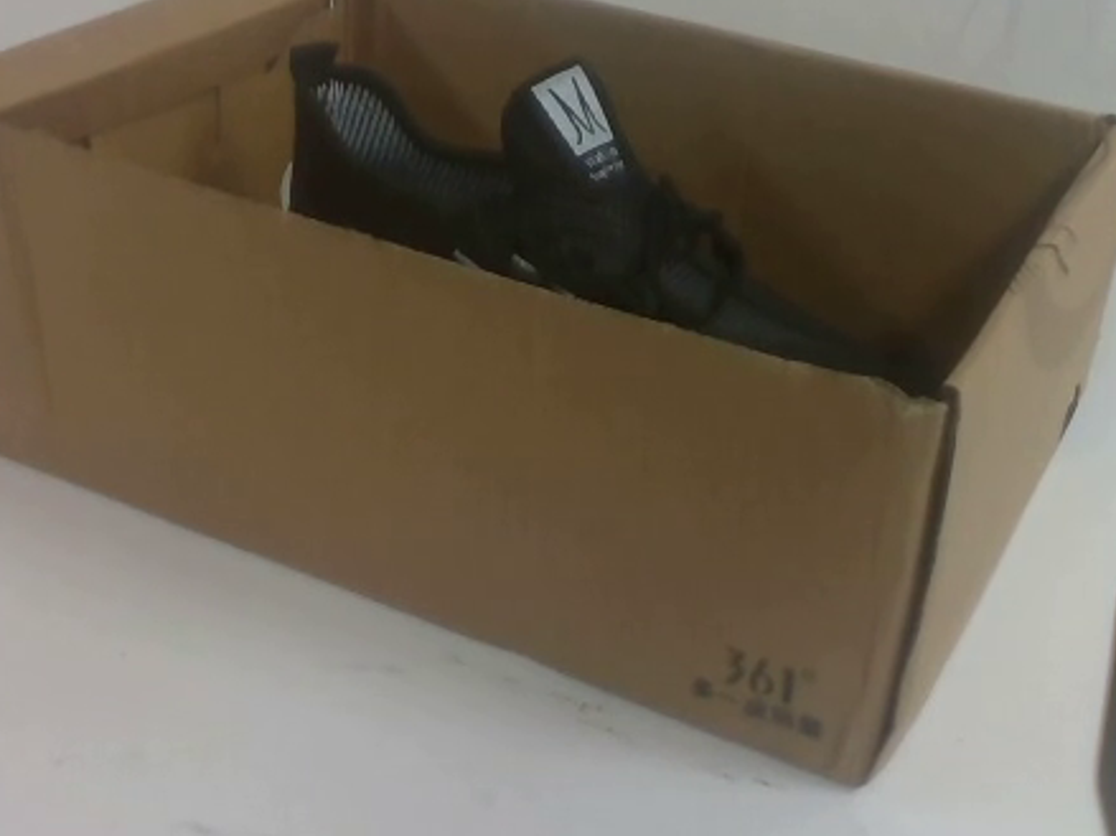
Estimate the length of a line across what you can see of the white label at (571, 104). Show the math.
Actual size ≈ 2.7 cm
Opposite edges: (554, 74), (597, 146)
Size in the image = √((597 − 554)² + (146 − 74)²) = 84 px
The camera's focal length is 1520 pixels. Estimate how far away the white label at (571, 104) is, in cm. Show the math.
Depth = focal length × actual size ÷ size in the image = 1520 × 2.7 ÷ 84 = 48.9 cm
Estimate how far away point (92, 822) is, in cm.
37.9
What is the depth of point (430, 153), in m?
0.531
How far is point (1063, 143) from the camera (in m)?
0.506
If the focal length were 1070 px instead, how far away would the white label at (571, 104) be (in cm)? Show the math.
Depth = focal length × actual size ÷ size in the image = 1070 × 2.7 ÷ 84 = 34.4 cm
